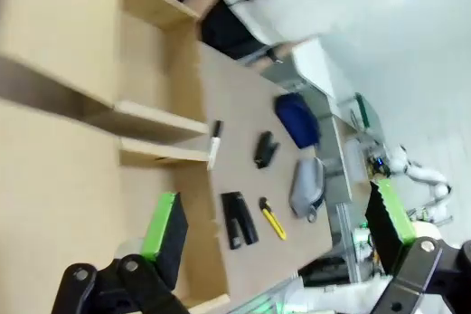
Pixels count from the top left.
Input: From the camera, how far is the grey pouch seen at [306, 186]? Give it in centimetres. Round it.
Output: 96
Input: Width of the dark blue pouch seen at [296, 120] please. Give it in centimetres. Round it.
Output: 11
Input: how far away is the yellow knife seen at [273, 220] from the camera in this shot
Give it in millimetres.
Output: 817
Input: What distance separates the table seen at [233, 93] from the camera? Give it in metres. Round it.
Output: 0.84
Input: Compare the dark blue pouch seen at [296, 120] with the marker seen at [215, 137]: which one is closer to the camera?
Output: marker
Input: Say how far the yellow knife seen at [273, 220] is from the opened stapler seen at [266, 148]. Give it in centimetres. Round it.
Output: 19
